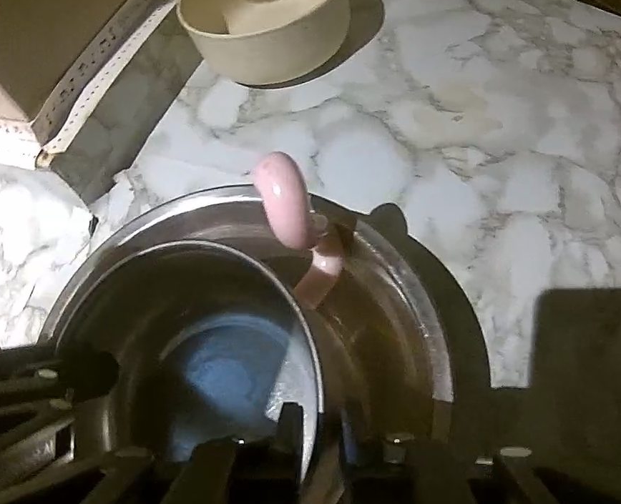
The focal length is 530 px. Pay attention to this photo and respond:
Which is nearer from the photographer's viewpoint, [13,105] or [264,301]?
[264,301]

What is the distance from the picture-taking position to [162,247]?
7.14 inches

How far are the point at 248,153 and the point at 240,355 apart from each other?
0.163 m

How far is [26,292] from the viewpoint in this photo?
319mm

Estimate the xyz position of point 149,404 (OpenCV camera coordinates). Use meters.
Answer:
(-0.063, 0.059, 0.198)

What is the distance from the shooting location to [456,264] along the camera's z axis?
26.3 centimetres

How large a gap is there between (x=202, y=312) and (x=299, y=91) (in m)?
0.193

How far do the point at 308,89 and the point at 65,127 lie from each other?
156 mm

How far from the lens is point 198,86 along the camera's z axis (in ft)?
1.196

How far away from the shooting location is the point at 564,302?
0.242 m

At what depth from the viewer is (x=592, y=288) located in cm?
24.2

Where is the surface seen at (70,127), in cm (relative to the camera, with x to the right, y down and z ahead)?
(-14.4, -7.7, 29.4)

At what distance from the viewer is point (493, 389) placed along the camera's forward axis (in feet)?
0.761

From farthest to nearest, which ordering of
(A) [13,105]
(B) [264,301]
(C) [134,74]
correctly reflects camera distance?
(C) [134,74] > (A) [13,105] > (B) [264,301]

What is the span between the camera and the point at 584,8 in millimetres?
328

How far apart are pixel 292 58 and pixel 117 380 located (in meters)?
0.218

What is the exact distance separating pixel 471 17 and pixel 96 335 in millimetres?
316

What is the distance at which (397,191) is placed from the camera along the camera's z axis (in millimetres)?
290

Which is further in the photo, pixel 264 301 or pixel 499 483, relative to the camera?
pixel 264 301

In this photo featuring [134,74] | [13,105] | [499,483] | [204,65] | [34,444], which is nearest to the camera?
[499,483]

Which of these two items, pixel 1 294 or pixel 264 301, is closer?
pixel 264 301

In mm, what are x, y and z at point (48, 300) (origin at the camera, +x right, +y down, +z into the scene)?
(-167, 29, 312)

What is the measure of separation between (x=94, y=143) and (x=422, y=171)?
19.8cm
